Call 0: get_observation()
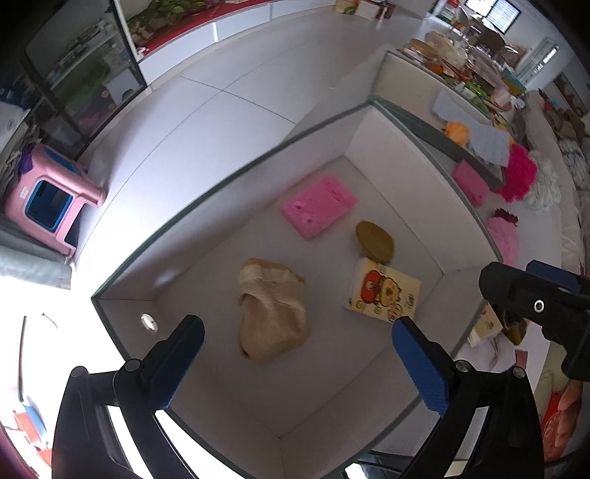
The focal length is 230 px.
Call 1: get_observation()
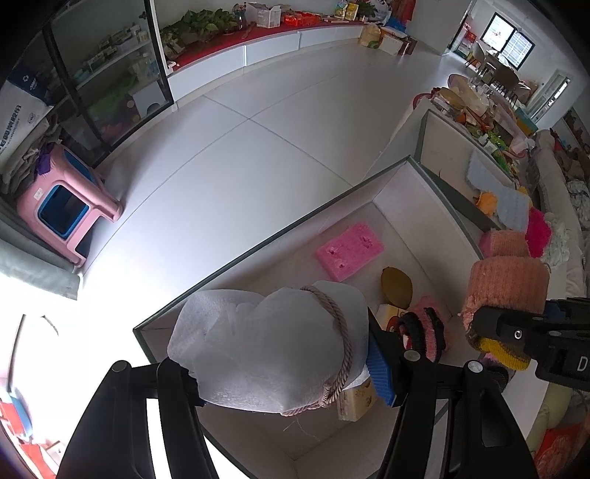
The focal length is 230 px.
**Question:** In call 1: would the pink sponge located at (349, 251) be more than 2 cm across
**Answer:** Yes

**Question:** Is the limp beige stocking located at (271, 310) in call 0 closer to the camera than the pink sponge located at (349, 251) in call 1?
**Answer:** Yes

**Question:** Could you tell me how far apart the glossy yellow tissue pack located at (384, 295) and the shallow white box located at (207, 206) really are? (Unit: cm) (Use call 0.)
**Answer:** 17.1 cm

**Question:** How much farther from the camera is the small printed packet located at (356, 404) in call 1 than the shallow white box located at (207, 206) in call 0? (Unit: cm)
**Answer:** 2.7 cm

